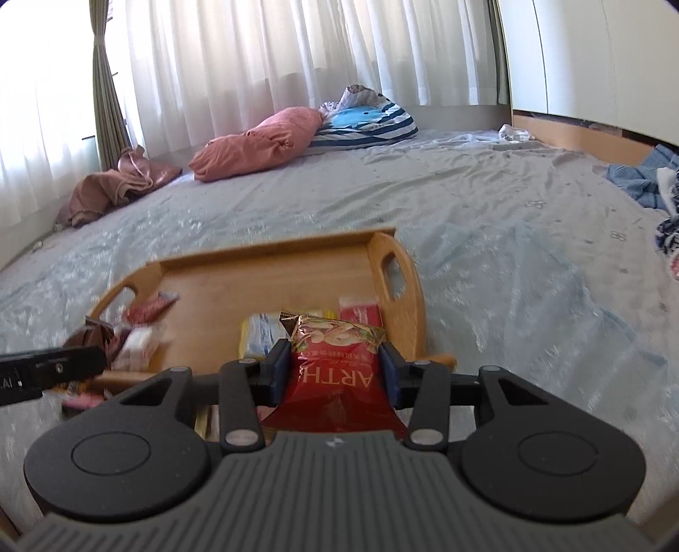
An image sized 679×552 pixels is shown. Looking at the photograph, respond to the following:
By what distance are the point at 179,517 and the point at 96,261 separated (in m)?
0.707

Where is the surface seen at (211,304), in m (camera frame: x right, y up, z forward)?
(-0.139, -0.039, 0.336)

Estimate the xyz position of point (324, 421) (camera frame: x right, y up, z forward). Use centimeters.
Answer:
(-0.4, -5.4, 10.4)

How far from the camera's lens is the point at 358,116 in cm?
126.6

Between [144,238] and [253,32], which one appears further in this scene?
[253,32]

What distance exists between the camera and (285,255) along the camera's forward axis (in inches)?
16.43

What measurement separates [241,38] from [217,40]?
0.140 m

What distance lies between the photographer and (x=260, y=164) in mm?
1068

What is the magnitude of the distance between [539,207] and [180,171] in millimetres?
1690

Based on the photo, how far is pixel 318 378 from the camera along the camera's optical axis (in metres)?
0.110

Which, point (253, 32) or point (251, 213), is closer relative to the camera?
point (251, 213)

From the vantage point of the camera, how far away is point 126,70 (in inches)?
51.46

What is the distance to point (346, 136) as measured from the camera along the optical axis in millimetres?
1239

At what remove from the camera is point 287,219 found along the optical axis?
55.5cm

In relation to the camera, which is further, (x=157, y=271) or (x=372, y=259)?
(x=157, y=271)

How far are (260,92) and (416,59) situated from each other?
2.814 feet

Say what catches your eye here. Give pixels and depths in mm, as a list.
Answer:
- red nut bag (337, 361): 118 mm

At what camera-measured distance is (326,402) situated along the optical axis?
10.5cm
